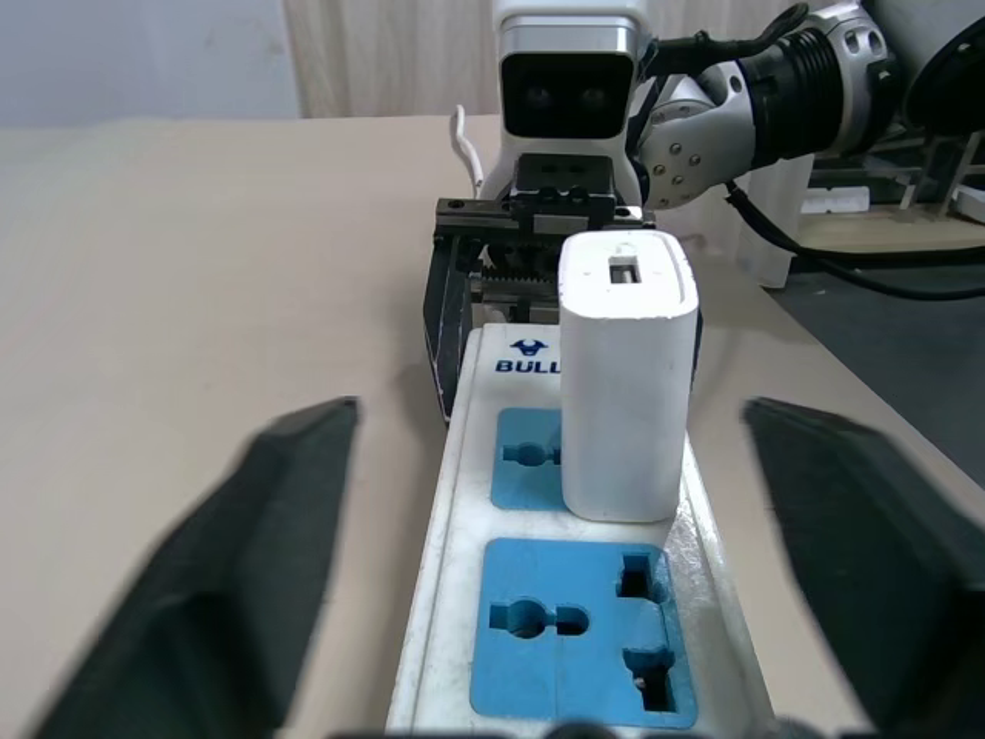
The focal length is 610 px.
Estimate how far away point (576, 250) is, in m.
0.12
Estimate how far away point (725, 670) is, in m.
0.09
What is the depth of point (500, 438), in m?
0.13
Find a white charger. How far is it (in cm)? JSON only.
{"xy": [627, 291], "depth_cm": 10.2}
